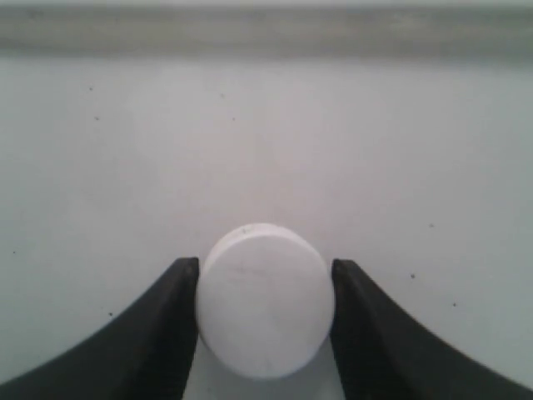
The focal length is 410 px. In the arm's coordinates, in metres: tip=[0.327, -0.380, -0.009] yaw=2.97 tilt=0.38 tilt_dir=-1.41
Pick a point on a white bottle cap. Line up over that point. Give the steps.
White bottle cap: at (265, 308)
Spot straight below the gripper: (277, 275)
Gap right in the picture ≈ 0.002 m
Gap up in the picture ≈ 0.002 m
Picture right, in the arm's axes = (cos(yaw), sin(yaw)) = (cos(2.97), sin(2.97)) = (-0.985, 0.171)
Picture up, in the arm's axes = (-sin(yaw), cos(yaw)) = (-0.171, -0.985)
Move = gap right × picture right + gap up × picture up = 0.002 × (-0.985, 0.171) + 0.002 × (-0.171, -0.985) = (-0.002, -0.002) m
New position = tip + move = (0.327, -0.380) + (-0.002, -0.002) = (0.325, -0.382) m
Length of the move = √((-0.002)² + (-0.002)²) = 0.003 m
Lined up before moving (within 0.02 m)? 0.003 < 0.02, so yes
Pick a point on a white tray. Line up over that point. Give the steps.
White tray: at (266, 125)
Spot straight below the gripper: (277, 275)
Gap right in the picture ≈ -0.004 m
Gap up in the picture ≈ 0.052 m
Picture right, in the arm's axes = (cos(yaw), sin(yaw)) = (cos(2.97), sin(2.97)) = (-0.985, 0.171)
Picture up, in the arm's axes = (-sin(yaw), cos(yaw)) = (-0.171, -0.985)
Move = gap right × picture right + gap up × picture up = -0.004 × (-0.985, 0.171) + 0.052 × (-0.171, -0.985) = (-0.005, -0.052) m
New position = tip + move = (0.327, -0.380) + (-0.005, -0.052) = (0.322, -0.432) m
Length of the move = √((-0.005)² + (-0.052)²) = 0.052 m
Lined up before moving (within 0.02 m)? 0.052 ≥ 0.02, so no
